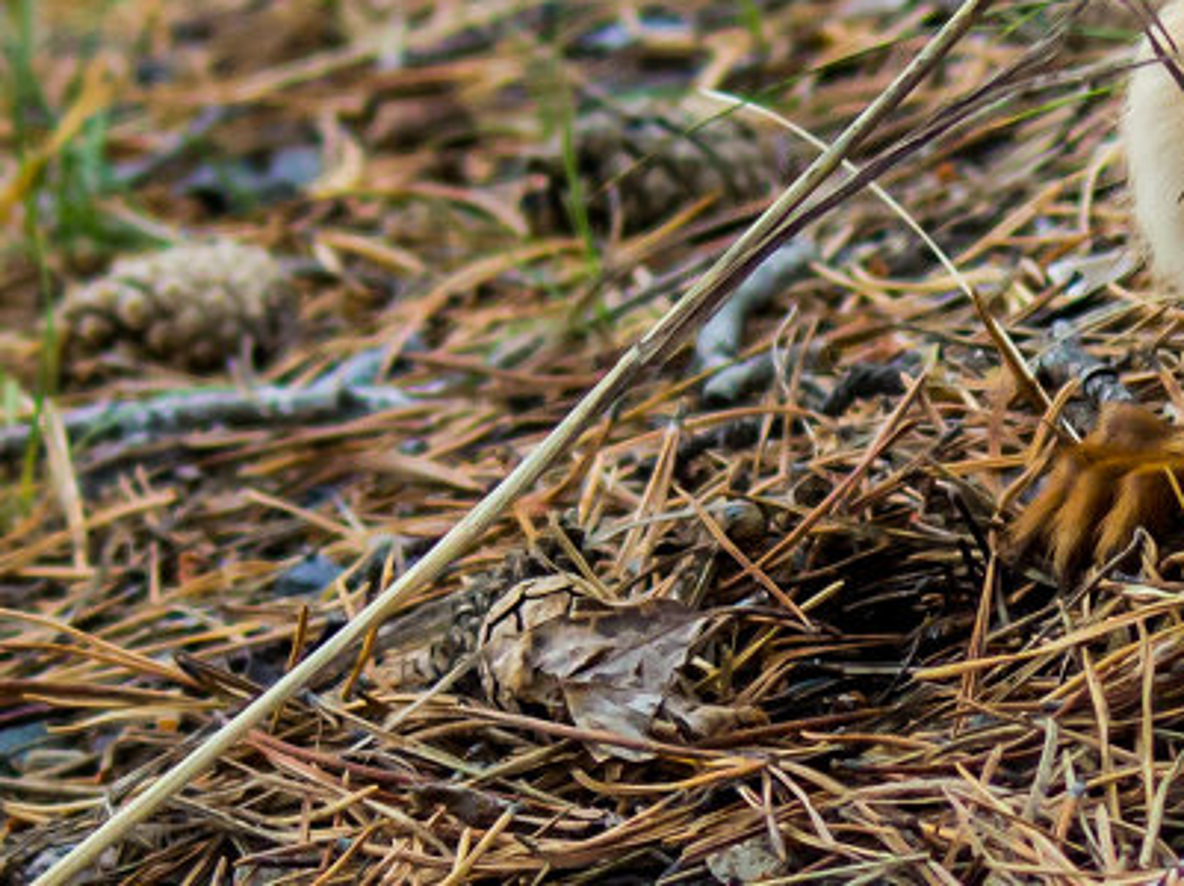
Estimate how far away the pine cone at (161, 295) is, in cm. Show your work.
Endpoints: (63, 329), (287, 272)
Real size ≈ 3.5 cm
Apparent size = √((287 - 63)² + (329 - 272)²) = 231 px
Focal length ≈ 37980 px
Depth = focal length · real size / apparent size = 37980 · 3.5 / 231 = 575.5 cm
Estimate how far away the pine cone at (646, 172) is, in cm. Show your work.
Endpoints: (535, 171), (787, 144)
Real size ≈ 3.8 cm
Apparent size = √((787 - 535)² + (171 - 144)²) = 253 px
Depth = focal length · real size / apparent size = 37980 · 3.8 / 253 = 570.5 cm
